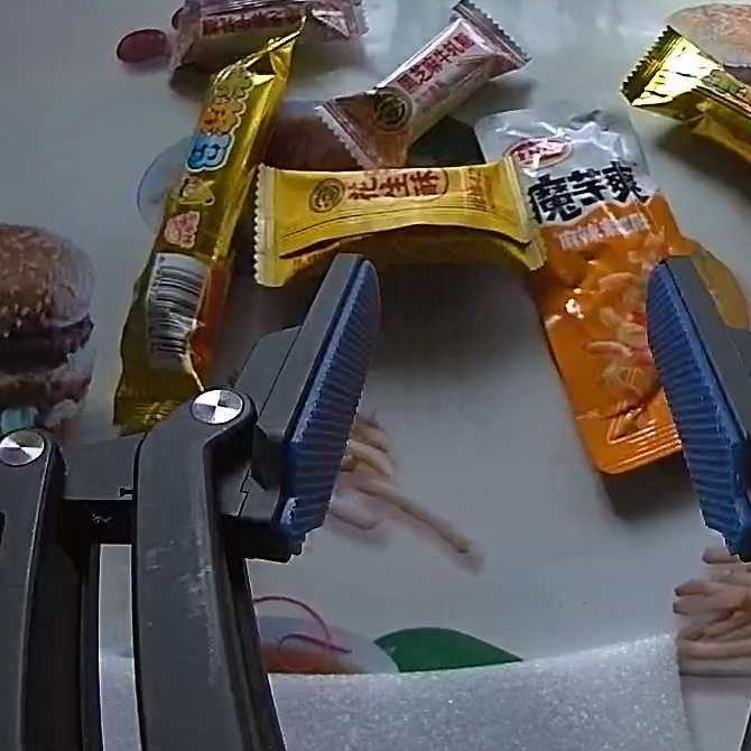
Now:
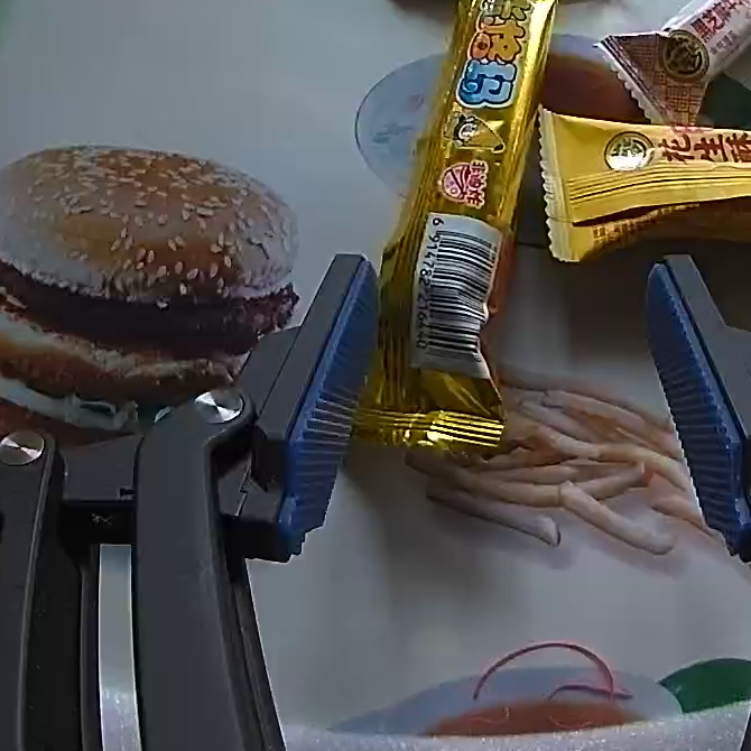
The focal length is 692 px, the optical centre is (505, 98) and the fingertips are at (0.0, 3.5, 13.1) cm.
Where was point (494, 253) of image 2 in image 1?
[203, 281]
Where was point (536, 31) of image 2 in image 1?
[257, 105]
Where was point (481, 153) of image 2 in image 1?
[196, 206]
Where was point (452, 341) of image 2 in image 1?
[167, 346]
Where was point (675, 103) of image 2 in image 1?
[385, 150]
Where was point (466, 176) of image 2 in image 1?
[183, 224]
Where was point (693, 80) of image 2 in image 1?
[398, 128]
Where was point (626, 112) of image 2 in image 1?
[338, 162]
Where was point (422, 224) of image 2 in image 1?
[154, 261]
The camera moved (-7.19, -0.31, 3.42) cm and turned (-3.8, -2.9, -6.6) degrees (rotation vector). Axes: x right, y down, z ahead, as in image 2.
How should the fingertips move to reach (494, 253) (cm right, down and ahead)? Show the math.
Same point in image 1: (203, 281)
Lens distortion: too large to triangulate
Depth ≈ 13.3 cm
Right of the camera = (x - centre x) · depth / focal length = (494 - 505) · 13.3 / 692 = -0.2 cm
Down from the camera = (y - centre y) · depth / focal length = (253 - 98) · 13.3 / 692 = 3.0 cm
From the fingertips = (right, down, depth) - fingertips = (-0.2, 3.0, 13.3) - (0.0, 3.5, 13.1) = (-0.2, -0.5, 0.2) cm
If I closed now, would that point be between the fingertips? yes
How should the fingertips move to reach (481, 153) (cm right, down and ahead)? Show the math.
Same point in image 1: (196, 206)
Lens distortion: too large to triangulate
Depth ≈ 14.3 cm
Right of the camera = (x - centre x) · depth / focal length = (481 - 505) · 14.3 / 692 = -0.5 cm
Down from the camera = (y - centre y) · depth / focal length = (153 - 98) · 14.3 / 692 = 1.1 cm
From the fingertips = (right, down, depth) - fingertips = (-0.5, 1.1, 14.3) - (0.0, 3.5, 13.1) = (-0.5, -2.4, 1.2) cm
If I closed now, would that point be between the fingertips? no
